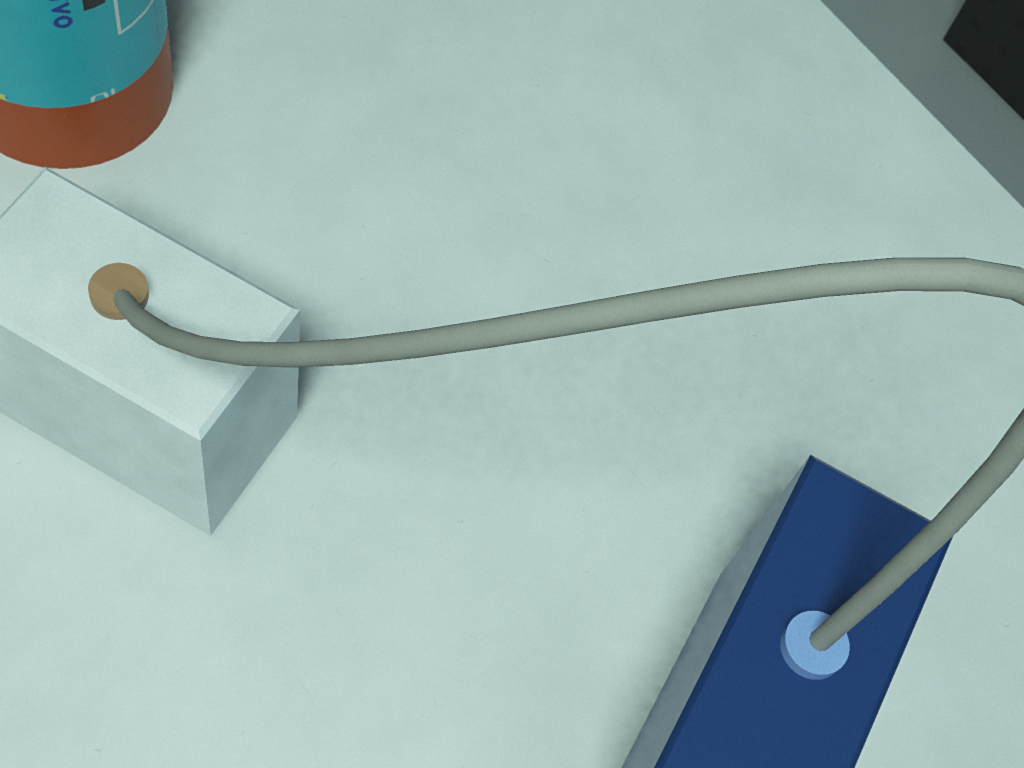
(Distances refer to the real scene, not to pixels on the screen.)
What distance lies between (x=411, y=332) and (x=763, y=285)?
0.090 meters

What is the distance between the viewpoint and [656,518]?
1.861 ft

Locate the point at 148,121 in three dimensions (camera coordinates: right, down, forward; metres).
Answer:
(-0.150, -0.109, 0.608)

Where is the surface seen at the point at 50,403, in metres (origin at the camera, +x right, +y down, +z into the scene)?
(-0.160, 0.007, 0.511)

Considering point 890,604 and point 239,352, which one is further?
point 890,604

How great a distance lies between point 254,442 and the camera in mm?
526

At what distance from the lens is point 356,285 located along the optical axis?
23.50 inches

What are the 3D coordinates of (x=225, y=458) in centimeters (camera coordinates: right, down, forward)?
(-9.8, 2.5, 50.2)

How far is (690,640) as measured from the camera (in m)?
0.525

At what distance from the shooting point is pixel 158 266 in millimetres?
491

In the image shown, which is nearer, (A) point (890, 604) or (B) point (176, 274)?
(A) point (890, 604)

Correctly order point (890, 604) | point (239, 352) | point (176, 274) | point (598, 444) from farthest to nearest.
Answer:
point (598, 444) → point (176, 274) → point (890, 604) → point (239, 352)

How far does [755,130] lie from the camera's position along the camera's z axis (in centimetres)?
66.4

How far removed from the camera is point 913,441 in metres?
0.599

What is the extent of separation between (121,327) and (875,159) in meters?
0.357

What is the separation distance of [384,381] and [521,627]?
11.2cm

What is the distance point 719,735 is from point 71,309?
24.5 centimetres

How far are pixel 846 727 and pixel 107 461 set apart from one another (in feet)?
0.898

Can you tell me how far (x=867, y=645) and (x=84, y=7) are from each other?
34.7 cm

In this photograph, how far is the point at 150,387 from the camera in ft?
1.541

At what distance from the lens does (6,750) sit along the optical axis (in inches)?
19.42

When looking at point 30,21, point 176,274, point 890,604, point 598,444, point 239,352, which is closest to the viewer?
point 239,352
